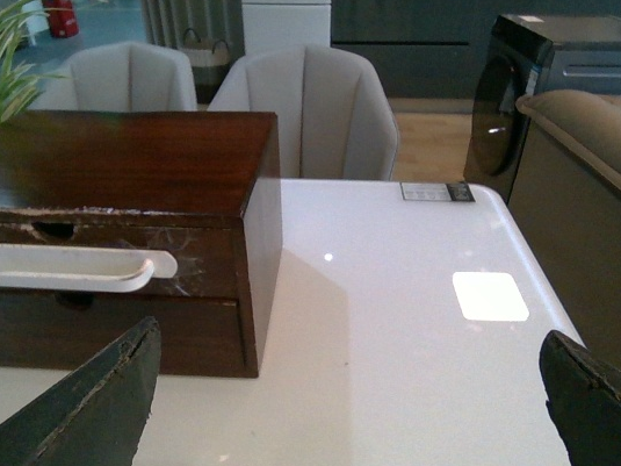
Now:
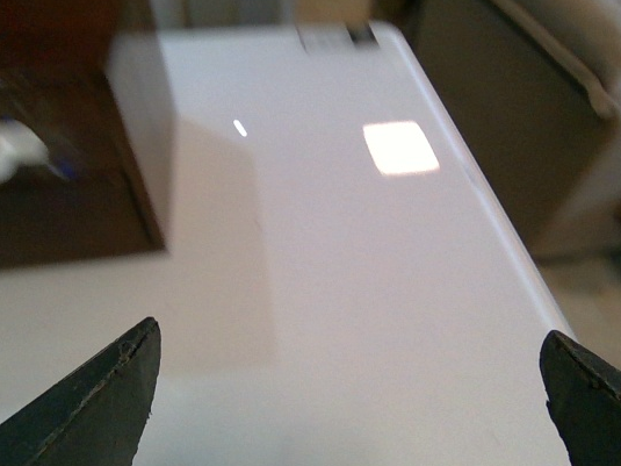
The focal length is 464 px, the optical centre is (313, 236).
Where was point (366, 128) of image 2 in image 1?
[455, 275]
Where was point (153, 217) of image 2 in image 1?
[253, 341]
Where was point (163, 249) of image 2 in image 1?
[256, 376]
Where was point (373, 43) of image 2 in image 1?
[468, 196]
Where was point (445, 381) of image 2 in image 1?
out of view
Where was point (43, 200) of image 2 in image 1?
[166, 313]
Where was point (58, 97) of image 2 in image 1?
[201, 232]
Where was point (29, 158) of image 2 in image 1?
[165, 278]
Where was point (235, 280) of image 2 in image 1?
[318, 414]
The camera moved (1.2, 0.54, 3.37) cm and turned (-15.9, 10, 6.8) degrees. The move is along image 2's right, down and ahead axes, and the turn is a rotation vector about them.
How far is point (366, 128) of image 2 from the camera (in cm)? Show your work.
Match in image 1: (455, 275)
Lens distortion: small
With the camera's turn undone = (455, 275) rotated by (15.9, -10, -6.8) degrees = (368, 134)
Parallax in y = 134 - 128 = 6 px, too small to triangulate
Depth ≈ 65.2 cm
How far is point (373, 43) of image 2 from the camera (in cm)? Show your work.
Match in image 1: (468, 196)
Lens distortion: small
With the camera's turn undone = (468, 196) rotated by (15.9, -10, -6.8) degrees = (376, 50)
Parallax in y = 50 - 43 = 7 px, too small to triangulate
Depth ≈ 80.4 cm
